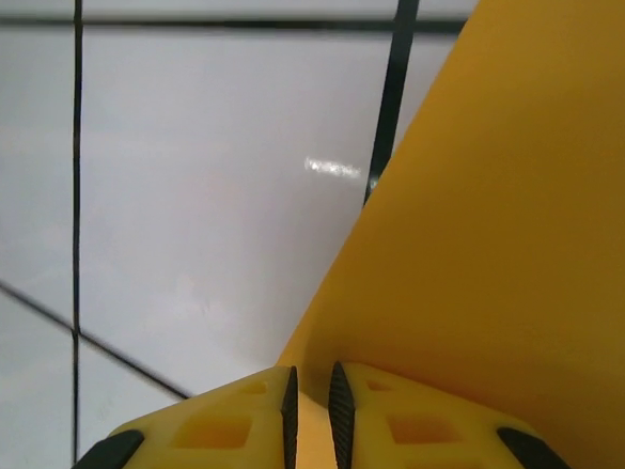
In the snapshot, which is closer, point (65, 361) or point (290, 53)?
point (290, 53)

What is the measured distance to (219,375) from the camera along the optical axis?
11.3 centimetres

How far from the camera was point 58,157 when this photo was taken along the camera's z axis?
5.35 inches

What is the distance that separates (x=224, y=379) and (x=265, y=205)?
0.049 meters

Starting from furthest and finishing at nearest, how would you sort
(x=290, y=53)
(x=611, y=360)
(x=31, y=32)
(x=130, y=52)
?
(x=31, y=32) → (x=130, y=52) → (x=290, y=53) → (x=611, y=360)

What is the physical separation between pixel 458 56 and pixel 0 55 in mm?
156

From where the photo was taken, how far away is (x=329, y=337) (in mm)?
91

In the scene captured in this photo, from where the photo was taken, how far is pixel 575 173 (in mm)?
62

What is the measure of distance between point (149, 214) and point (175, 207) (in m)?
0.011

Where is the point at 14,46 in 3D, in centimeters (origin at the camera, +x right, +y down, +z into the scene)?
(-10.0, -6.3, 13.9)

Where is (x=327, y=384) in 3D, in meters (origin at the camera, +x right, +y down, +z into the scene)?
(0.003, 0.033, 0.093)

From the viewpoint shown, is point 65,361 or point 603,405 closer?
point 603,405

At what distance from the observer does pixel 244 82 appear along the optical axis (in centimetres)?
9.5

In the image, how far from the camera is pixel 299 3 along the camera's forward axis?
0.279 feet

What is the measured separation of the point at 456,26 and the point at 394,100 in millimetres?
16

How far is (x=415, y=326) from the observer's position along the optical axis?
0.259 feet

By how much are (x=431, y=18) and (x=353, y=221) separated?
0.040 metres

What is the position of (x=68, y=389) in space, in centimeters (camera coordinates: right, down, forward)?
(-9.0, 5.7, 15.4)

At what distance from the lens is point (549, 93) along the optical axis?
6.2cm

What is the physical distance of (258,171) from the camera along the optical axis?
96mm

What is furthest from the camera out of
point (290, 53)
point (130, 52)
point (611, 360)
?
point (130, 52)

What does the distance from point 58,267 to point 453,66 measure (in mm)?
141

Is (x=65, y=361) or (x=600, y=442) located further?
(x=65, y=361)
